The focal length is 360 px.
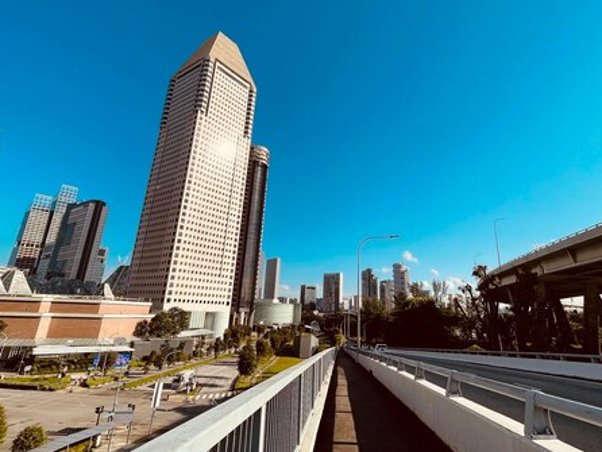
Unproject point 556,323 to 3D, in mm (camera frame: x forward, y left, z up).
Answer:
(46948, -34440, -12812)

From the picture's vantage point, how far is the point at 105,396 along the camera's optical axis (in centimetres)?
4892

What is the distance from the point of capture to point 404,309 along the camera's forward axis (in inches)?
2563

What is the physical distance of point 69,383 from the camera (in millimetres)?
53106

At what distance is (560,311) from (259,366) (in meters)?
48.2

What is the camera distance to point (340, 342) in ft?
218

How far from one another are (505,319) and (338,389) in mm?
40274

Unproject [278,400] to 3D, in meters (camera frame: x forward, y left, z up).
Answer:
(3.97, 0.20, -1.80)

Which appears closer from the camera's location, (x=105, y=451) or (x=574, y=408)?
(x=574, y=408)

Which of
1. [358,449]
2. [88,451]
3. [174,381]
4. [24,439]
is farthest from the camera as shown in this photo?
[174,381]

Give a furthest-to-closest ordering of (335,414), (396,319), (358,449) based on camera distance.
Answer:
(396,319)
(335,414)
(358,449)

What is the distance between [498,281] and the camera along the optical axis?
162 feet

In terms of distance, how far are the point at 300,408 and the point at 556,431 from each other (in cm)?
451

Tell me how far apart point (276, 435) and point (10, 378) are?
66692mm

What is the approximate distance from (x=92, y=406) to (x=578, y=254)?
51391mm

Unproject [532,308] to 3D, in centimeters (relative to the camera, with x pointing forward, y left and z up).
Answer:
(3813, -2533, -879)

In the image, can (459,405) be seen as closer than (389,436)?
Yes

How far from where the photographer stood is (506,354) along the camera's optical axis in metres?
32.3

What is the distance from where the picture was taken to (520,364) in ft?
70.5

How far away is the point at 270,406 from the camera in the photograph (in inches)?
141

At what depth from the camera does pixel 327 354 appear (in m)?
11.2

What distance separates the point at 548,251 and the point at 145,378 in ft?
200
